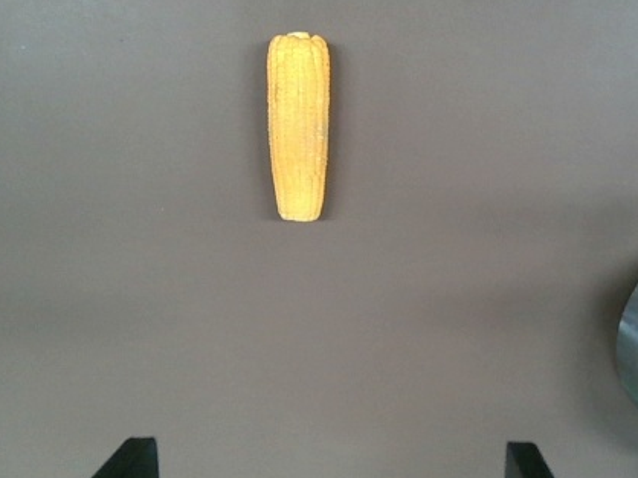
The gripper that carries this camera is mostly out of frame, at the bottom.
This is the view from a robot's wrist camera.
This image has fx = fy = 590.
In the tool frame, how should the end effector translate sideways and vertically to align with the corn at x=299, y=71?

4.6 centimeters to the left, 15.7 centimeters up

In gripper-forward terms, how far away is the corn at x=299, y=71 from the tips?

~32.1 centimeters

